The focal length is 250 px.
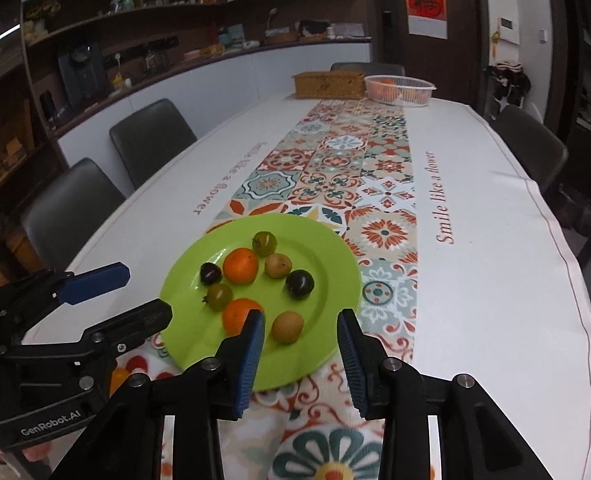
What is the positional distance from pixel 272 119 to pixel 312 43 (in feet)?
4.157

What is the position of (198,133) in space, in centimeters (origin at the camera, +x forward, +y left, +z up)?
(127.0, 54.4, 60.0)

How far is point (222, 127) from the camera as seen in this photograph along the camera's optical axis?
75.0 centimetres

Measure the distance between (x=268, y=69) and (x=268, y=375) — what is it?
6.656ft

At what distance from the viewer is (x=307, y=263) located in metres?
0.280

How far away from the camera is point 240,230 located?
320 millimetres

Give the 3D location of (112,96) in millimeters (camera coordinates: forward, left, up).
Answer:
(743, 784, 619)

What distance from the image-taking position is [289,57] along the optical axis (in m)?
1.520

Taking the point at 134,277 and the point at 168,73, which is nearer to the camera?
the point at 134,277

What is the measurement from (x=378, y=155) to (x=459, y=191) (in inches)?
6.89

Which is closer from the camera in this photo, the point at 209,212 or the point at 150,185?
the point at 209,212

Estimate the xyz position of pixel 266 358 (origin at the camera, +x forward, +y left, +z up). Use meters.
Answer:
(0.202, 0.026, -0.102)

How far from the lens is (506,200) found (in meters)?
0.323

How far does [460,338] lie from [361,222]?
0.192 m

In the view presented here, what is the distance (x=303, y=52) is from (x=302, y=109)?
1167 millimetres

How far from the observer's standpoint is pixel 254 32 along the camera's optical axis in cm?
161.2

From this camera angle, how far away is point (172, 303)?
0.825 ft

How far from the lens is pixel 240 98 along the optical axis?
5.139ft

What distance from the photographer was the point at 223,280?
0.916ft

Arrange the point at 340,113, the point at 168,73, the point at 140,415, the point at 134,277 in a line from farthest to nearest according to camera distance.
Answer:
the point at 168,73
the point at 340,113
the point at 134,277
the point at 140,415

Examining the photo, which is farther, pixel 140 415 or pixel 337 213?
pixel 337 213

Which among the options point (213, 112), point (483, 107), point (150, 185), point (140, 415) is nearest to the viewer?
point (140, 415)

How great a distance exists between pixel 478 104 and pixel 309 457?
241.6 cm
